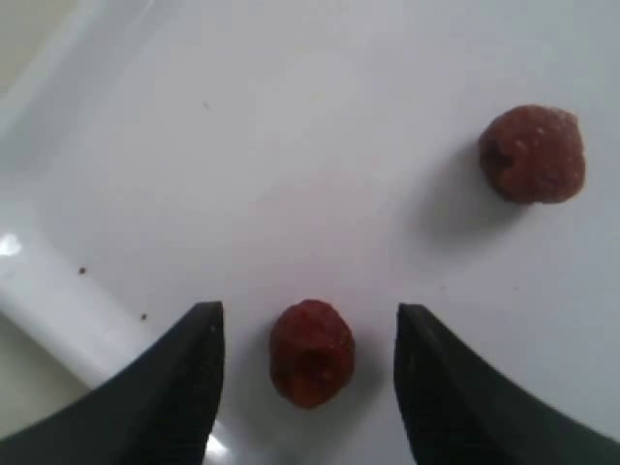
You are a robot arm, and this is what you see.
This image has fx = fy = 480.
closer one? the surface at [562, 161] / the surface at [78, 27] the surface at [562, 161]
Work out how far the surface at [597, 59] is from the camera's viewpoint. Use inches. The surface at [597, 59] sits about 5.0 inches away.
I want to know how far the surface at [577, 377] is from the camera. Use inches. 5.2 inches, roughly.
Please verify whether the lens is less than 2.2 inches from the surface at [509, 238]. no
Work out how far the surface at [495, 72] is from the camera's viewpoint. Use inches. About 5.1 inches from the camera.
